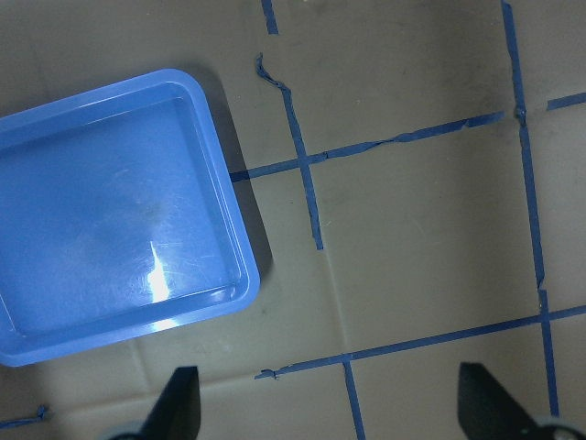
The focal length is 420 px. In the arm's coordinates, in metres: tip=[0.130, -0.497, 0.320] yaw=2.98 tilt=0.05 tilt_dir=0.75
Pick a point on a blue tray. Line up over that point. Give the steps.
Blue tray: at (124, 245)
Going straight down, the gripper lands at: (316, 232)
Offset right in the picture ≈ -0.219 m
Offset up in the picture ≈ -0.011 m
Picture right, in the arm's axes = (cos(yaw), sin(yaw)) = (cos(2.98), sin(2.98)) = (-0.987, 0.161)
Picture up, in the arm's axes = (-sin(yaw), cos(yaw)) = (-0.161, -0.987)
Move = offset right * picture right + offset up * picture up = -0.219 * (-0.987, 0.161) + (-0.011) * (-0.161, -0.987) = (0.218, -0.024) m
Target = tip + move = (0.130, -0.497) + (0.218, -0.024) = (0.348, -0.521) m
Length of the move = sqrt(0.218^2 + (-0.024)^2) = 0.219 m
Lined up to begin with (within 0.02 m)? 0.219 >= 0.02, so no
